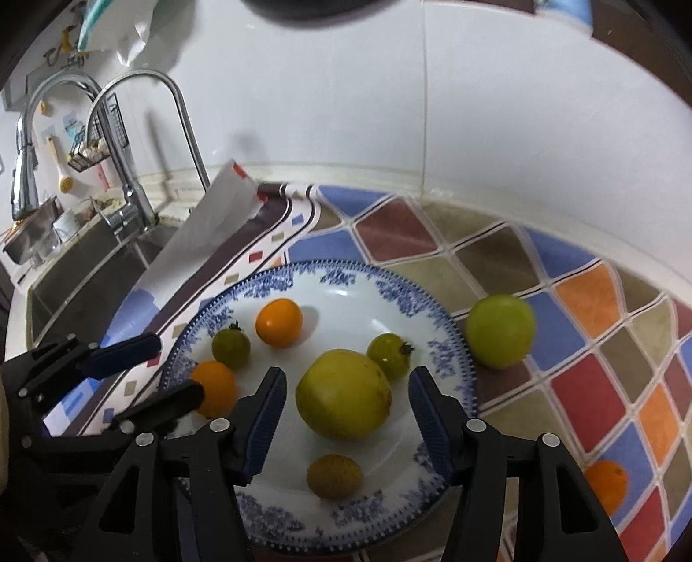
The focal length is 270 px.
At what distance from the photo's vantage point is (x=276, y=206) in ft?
1.090

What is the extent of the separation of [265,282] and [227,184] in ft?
0.480

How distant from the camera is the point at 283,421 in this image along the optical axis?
148mm

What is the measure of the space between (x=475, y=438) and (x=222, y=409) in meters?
0.143

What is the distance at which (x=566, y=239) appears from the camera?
0.636ft

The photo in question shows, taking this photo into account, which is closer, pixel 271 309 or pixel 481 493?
pixel 481 493

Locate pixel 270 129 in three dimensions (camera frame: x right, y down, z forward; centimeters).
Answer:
(-9.4, -19.1, 29.2)

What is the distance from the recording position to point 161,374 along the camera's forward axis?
0.161m

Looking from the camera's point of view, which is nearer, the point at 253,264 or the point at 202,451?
the point at 202,451

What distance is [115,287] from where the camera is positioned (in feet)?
1.041

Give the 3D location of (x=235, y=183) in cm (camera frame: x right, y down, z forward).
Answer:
(-13.1, -11.8, 29.2)

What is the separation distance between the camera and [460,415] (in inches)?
2.98

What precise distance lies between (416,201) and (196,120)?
1.172 feet

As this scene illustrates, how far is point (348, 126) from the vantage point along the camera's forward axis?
0.826ft

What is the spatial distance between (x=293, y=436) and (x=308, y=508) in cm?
4.6

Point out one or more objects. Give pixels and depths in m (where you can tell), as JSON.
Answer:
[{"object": "small brownish round fruit", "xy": [335, 476], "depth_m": 0.106}, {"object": "white folded sheet", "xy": [212, 221], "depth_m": 0.280}, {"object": "orange fruit", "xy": [606, 487]}, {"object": "large yellow-green fruit", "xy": [344, 393], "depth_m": 0.116}, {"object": "patchwork-patterned mat", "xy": [599, 384]}, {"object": "blue-and-white plate", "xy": [441, 349], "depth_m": 0.167}]

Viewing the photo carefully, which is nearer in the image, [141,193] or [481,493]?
[481,493]

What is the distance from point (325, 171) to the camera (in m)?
0.301
